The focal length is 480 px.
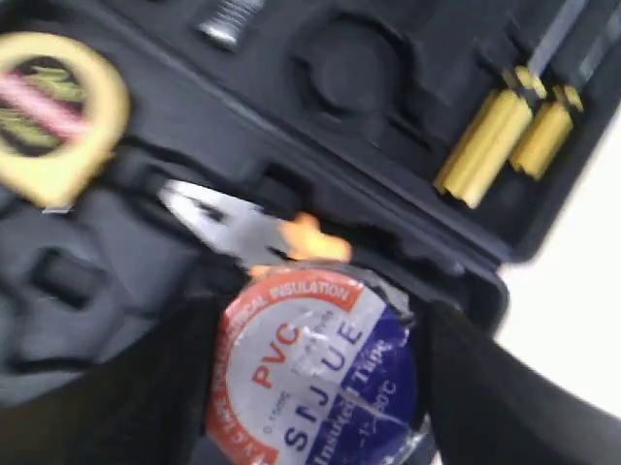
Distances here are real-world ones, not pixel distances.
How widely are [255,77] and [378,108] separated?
0.061m

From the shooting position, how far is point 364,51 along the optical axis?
0.763 ft

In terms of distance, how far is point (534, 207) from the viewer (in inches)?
9.83

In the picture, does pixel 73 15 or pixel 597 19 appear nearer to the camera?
pixel 73 15

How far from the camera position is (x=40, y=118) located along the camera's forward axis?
19.0 cm

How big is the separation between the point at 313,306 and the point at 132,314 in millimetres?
123

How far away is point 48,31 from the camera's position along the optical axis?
0.647ft

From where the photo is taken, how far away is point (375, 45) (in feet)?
0.770

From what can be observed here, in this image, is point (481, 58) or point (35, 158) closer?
point (35, 158)

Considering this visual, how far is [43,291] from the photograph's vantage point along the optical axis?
0.200 meters

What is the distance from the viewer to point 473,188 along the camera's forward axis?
239mm

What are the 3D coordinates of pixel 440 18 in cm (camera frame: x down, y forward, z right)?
(-9.5, 23.5, 6.3)

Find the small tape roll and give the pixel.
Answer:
[316, 373]

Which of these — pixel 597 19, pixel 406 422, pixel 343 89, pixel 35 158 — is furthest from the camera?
pixel 597 19

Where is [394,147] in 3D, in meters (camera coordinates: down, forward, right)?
(-0.032, 0.235, 0.042)

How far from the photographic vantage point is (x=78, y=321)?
196mm

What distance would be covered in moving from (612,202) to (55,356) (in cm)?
29.6

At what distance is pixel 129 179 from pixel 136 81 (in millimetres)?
41
